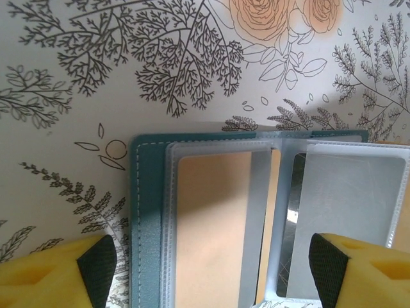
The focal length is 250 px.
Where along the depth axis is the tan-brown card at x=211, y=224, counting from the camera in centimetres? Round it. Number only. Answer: 11
